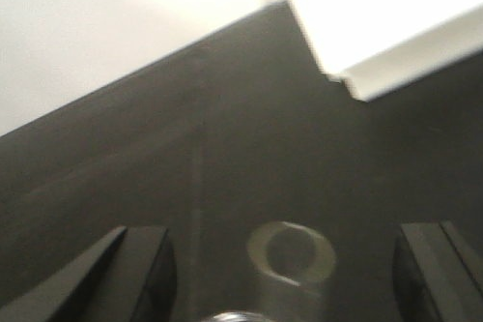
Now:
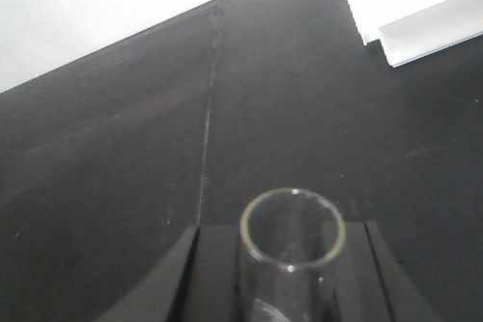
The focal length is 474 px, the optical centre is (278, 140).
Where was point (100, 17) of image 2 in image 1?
[91, 64]
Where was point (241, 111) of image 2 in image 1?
[228, 147]
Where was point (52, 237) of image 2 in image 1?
hidden
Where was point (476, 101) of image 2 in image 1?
[435, 129]
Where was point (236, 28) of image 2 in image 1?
[219, 68]
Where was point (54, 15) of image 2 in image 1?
[47, 65]
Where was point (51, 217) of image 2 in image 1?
[55, 256]
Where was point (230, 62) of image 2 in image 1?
[216, 101]
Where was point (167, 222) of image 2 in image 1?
hidden
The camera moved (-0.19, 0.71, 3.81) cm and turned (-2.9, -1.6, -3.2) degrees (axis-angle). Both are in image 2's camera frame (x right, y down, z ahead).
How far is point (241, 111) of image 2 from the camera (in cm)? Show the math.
In image 1: (228, 147)
Lens distortion: small
Without the rotation = (228, 147) rotated by (2.9, 1.6, 3.2) degrees = (242, 121)
Parallax in y = 121 - 111 = 10 px
Pixels from centre = 121 - 140 = -19 px
Depth = (focal length · move down - pixels from centre · move ahead) / parallax = (474 · 0.71 - (-19) · 3.81) / 10 = (336.54 - (-72.39)) / 10 = 408.93 / 10 = 40.9 cm
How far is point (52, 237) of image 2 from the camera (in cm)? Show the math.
In image 1: hidden, so can't triangulate
Depth ≈ 40.4 cm
